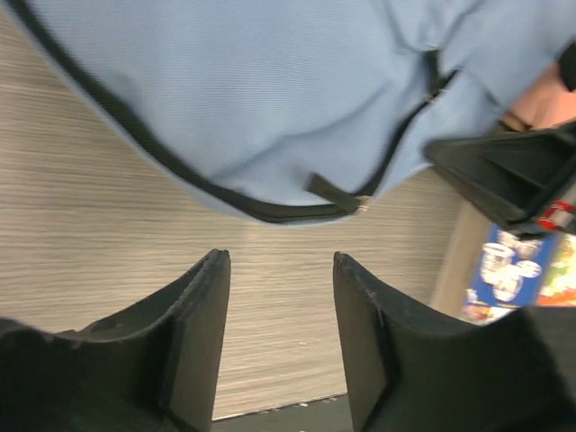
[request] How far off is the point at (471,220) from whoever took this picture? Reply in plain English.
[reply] The range from the camera to the point at (471,220) is 33.4 centimetres.
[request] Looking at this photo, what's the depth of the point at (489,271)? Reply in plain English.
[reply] The distance from the camera to the point at (489,271) is 33.7 centimetres.
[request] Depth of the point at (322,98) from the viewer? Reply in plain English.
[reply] The z-distance from the camera to the point at (322,98) is 22.1 centimetres.
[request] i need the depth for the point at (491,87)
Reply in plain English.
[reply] In camera coordinates, the point at (491,87) has a depth of 26.8 centimetres.
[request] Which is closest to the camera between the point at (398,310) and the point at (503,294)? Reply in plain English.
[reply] Between the point at (398,310) and the point at (503,294), the one more in the foreground is the point at (398,310).
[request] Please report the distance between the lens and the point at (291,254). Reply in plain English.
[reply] The point at (291,254) sits 26.9 centimetres from the camera.
